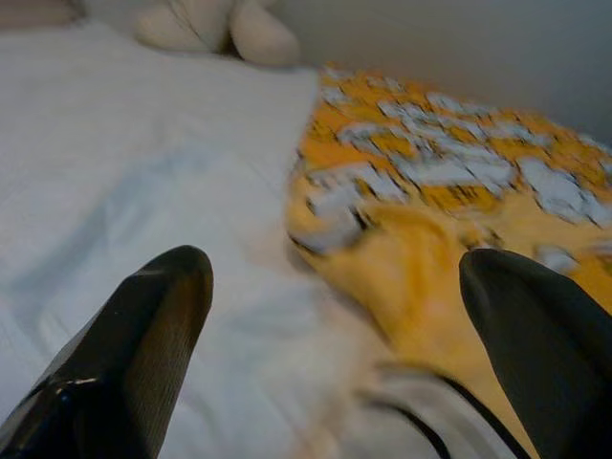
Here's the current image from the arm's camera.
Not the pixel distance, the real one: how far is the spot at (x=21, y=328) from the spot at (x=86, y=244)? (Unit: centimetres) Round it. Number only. 9
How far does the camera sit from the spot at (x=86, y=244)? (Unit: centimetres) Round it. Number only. 34
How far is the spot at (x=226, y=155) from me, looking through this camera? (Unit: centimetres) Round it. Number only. 55
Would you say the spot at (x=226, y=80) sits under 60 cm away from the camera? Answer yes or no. No
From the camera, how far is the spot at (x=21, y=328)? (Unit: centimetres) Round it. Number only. 26
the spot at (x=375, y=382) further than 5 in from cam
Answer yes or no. Yes
